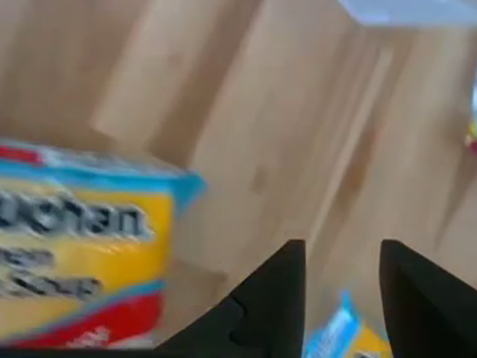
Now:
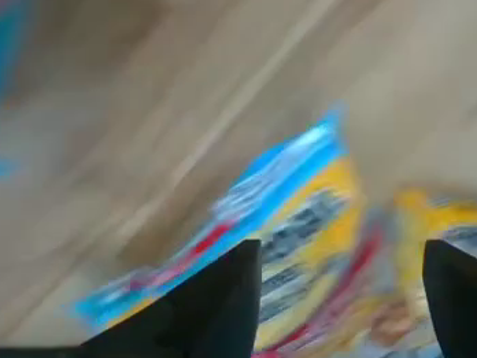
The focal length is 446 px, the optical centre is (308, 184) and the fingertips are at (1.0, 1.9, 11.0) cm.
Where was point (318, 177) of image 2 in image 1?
[351, 347]
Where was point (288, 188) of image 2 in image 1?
out of view
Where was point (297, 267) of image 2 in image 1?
out of view
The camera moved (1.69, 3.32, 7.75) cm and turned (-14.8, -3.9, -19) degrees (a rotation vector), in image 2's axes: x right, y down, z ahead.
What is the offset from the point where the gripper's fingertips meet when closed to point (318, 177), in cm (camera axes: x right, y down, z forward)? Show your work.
Same point in image 1: (351, 347)
Lens distortion: small
Corrected for the turn = (351, 347) rotated by (14.8, 3.9, 19) degrees = (344, 237)
Shift in y = 237 − 177 = 60 px
Pixels from centre = 237 − 184 = 53 px
Depth = (focal length × move down − pixels from centre × move ahead) ÷ shift = (446 × 3.32 − 53 × 7.75) ÷ 60 = (1480.72 − 410.75) ÷ 60 = 1069.97 ÷ 60 = 17.8 cm
Right of the camera = (x − centre x) × depth ÷ focal length = (318 − 308) × 17.8 ÷ 446 = 0.4 cm
Down from the camera = (y − centre y) × depth ÷ focal length = (177 − 184) × 17.8 ÷ 446 = -0.3 cm
From the fingertips = (right, down, depth) − fingertips = (0.4, -0.3, 17.8) − (1.0, 1.9, 11.0) = (-0.6, -2.2, 6.8) cm
Is that point where the fingertips would close? no
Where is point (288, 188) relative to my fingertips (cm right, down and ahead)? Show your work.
Same point in image 1: out of view, so can't triangulate
Depth ≈ 17.5 cm
Right of the camera = (x − centre x) × depth ÷ focal length = (288 − 308) × 17.5 ÷ 446 = -0.8 cm
Down from the camera = (y − centre y) × depth ÷ focal length = (188 − 184) × 17.5 ÷ 446 = 0.2 cm
From the fingertips = (right, down, depth) − fingertips = (-0.8, 0.2, 17.5) − (1.0, 1.9, 11.0) = (-1.8, -1.7, 6.5) cm
Is that point where the fingertips would close? no
